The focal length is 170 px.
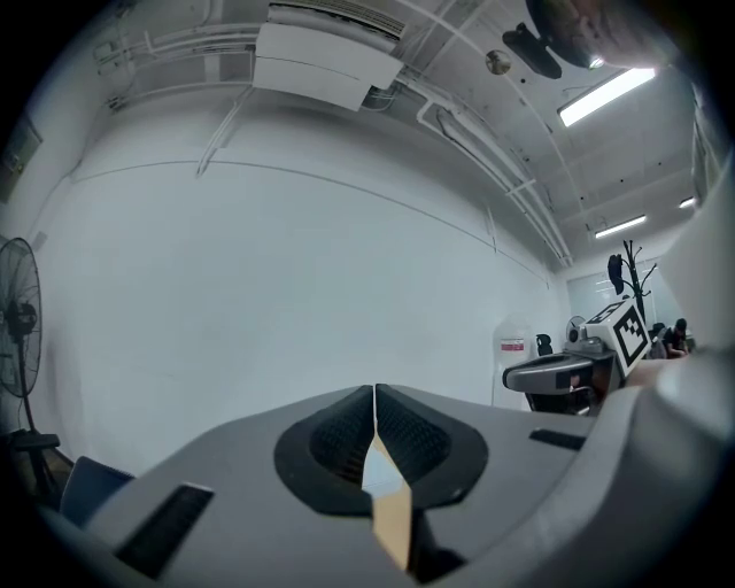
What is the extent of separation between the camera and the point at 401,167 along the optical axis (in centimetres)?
132.1

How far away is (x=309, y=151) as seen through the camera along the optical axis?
970mm

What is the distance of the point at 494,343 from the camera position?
4.537ft

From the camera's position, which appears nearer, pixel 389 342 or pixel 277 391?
pixel 277 391

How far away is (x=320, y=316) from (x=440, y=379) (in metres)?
0.87

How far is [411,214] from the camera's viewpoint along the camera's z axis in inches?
48.24

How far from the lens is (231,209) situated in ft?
2.31

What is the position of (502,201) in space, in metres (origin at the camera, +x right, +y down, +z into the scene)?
(2.265, -1.588, 2.325)

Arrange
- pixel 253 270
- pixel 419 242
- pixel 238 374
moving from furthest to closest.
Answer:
pixel 419 242, pixel 253 270, pixel 238 374

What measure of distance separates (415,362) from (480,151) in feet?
6.40

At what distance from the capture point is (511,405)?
1.07m

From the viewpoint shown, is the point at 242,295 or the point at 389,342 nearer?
the point at 242,295

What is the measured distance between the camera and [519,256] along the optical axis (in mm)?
2132

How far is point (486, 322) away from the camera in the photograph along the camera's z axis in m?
1.38

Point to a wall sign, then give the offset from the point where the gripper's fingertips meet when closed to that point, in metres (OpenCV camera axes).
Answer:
(512, 347), offset (1.244, 0.414, 1.120)

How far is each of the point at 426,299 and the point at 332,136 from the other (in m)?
1.47

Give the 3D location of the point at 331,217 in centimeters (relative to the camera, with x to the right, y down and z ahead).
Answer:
(-22.2, -44.3, 93.9)

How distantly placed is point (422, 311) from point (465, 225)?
112.2 cm
